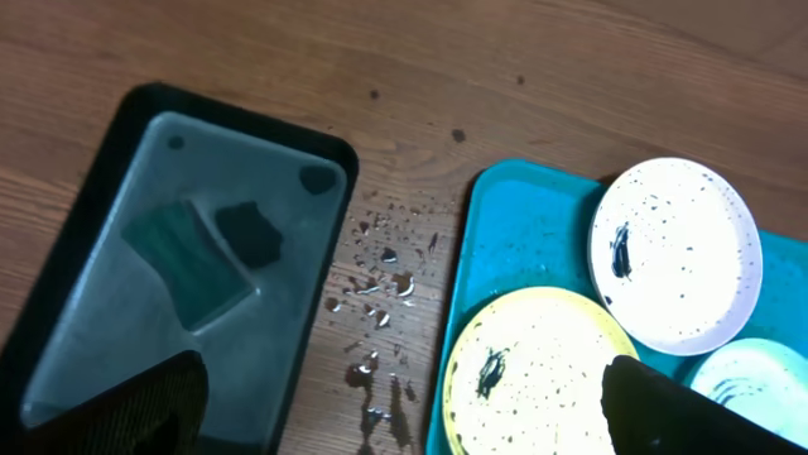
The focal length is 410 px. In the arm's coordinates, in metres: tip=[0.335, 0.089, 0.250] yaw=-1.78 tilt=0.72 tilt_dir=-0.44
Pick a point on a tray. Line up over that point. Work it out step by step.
Tray: pixel (534, 202)
Going straight down, the gripper lands at: (341, 340)
Error right in the picture ≈ 0.180 m
Error up in the picture ≈ 0.129 m
Picture right, in the arm's axes = (cos(yaw), sin(yaw)) = (cos(-1.78), sin(-1.78)) = (-0.208, -0.978)
Picture up, in the arm's axes = (-sin(yaw), cos(yaw)) = (0.978, -0.208)
Move = error right × picture right + error up × picture up = 0.180 × (-0.208, -0.978) + 0.129 × (0.978, -0.208) = (0.089, -0.203) m
Goal = tip + move = (0.335, 0.089) + (0.089, -0.203) = (0.424, -0.114) m
Length of the move = √(0.089² + (-0.203)²) = 0.222 m
Already lined up (within 0.02 m)? 0.222 ≥ 0.02, so no
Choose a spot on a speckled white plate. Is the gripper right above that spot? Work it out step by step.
Speckled white plate: pixel (674, 240)
Going straight down, the gripper lands at: (341, 340)
Error right in the picture ≈ 0.323 m
Error up in the picture ≈ 0.096 m
Picture right, in the arm's axes = (cos(yaw), sin(yaw)) = (cos(-1.78), sin(-1.78)) = (-0.208, -0.978)
Picture up, in the arm's axes = (-sin(yaw), cos(yaw)) = (0.978, -0.208)
Move = error right × picture right + error up × picture up = 0.323 × (-0.208, -0.978) + 0.096 × (0.978, -0.208) = (0.027, -0.336) m
Goal = tip + move = (0.335, 0.089) + (0.027, -0.336) = (0.362, -0.247) m
Length of the move = √(0.027² + (-0.336)²) = 0.337 m
Lined up (within 0.02 m)? 0.337 ≥ 0.02, so no
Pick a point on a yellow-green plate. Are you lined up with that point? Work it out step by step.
Yellow-green plate: pixel (539, 343)
Going straight down, the gripper lands at: (341, 340)
Error right in the picture ≈ 0.176 m
Error up in the picture ≈ -0.001 m
Picture right, in the arm's axes = (cos(yaw), sin(yaw)) = (cos(-1.78), sin(-1.78)) = (-0.208, -0.978)
Picture up, in the arm's axes = (-sin(yaw), cos(yaw)) = (0.978, -0.208)
Move = error right × picture right + error up × picture up = 0.176 × (-0.208, -0.978) + (-0.001) × (0.978, -0.208) = (-0.038, -0.172) m
Goal = tip + move = (0.335, 0.089) + (-0.038, -0.172) = (0.297, -0.083) m
Length of the move = √((-0.038)² + (-0.172)²) = 0.176 m
Lined up (within 0.02 m)? 0.176 ≥ 0.02, so no
